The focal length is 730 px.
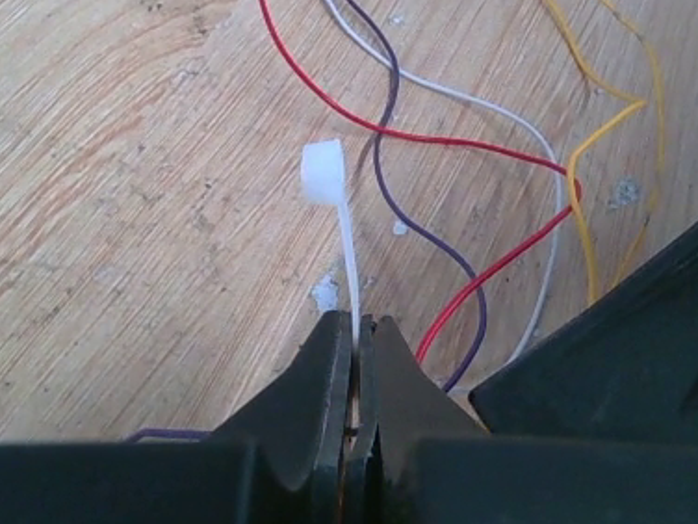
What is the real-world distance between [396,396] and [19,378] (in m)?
0.138

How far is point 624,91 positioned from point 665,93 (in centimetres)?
1.8

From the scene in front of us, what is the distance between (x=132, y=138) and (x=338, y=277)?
8.2 centimetres

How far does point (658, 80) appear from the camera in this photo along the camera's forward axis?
0.288 m

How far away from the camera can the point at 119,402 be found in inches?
7.78

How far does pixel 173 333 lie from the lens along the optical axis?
0.209 m

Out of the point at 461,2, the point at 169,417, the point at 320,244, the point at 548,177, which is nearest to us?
the point at 169,417

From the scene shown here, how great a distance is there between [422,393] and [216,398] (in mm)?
115

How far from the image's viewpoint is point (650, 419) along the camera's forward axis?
0.393 ft

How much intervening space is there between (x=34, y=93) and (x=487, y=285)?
0.161 metres

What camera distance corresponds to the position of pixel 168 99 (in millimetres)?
246

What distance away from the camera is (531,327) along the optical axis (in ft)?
0.749

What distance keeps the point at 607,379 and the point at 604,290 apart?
0.122 meters

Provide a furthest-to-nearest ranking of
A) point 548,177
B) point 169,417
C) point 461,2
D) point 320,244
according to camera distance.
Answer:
point 461,2 > point 548,177 > point 320,244 > point 169,417

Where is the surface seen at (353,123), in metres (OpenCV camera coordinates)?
(0.002, -0.048, 0.254)

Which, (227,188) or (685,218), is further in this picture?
(685,218)

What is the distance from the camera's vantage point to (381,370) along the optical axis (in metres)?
0.107

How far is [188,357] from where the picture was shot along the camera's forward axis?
0.206m

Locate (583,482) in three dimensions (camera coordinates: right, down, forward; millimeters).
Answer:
(11, 10, 33)

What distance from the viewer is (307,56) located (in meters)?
0.264

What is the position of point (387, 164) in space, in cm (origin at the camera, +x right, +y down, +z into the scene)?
(1.3, -3.3, 24.8)

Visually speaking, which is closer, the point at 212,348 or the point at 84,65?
the point at 212,348

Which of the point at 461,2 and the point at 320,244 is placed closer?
the point at 320,244
